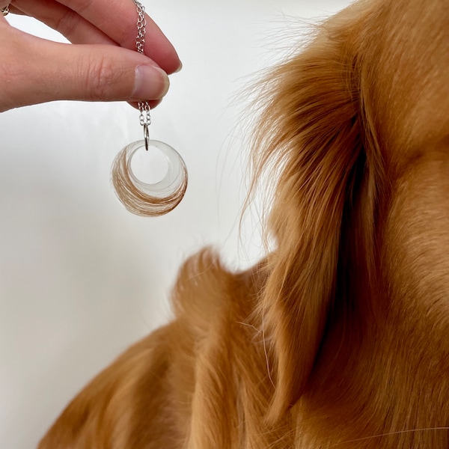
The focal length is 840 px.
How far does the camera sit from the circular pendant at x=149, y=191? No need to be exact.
0.32 meters.

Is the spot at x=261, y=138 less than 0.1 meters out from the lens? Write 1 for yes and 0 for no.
0

